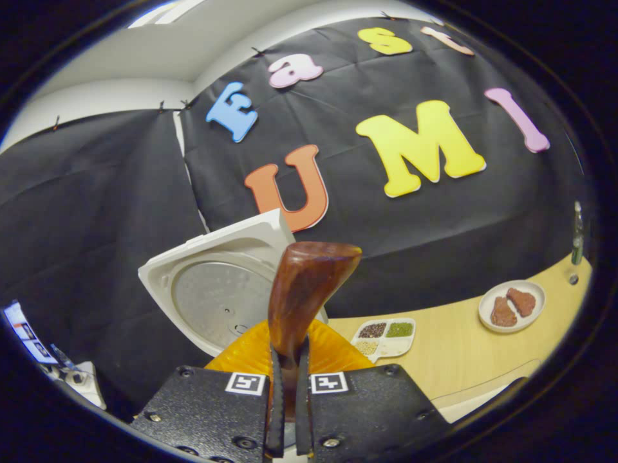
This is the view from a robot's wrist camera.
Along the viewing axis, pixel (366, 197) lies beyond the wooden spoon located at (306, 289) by 0.565 m.
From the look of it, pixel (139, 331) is 0.520 m from the camera.
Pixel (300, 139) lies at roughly 0.711 m from the camera.
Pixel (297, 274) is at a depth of 0.075 m.
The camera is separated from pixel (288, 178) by 0.752 m.
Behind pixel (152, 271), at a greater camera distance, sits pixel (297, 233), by 0.569 m.
